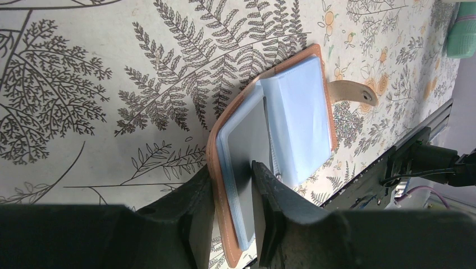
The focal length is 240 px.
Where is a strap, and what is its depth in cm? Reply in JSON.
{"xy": [346, 89], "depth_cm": 22.9}
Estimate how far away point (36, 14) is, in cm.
9.0
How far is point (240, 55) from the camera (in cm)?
15.6
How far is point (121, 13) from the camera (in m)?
0.108
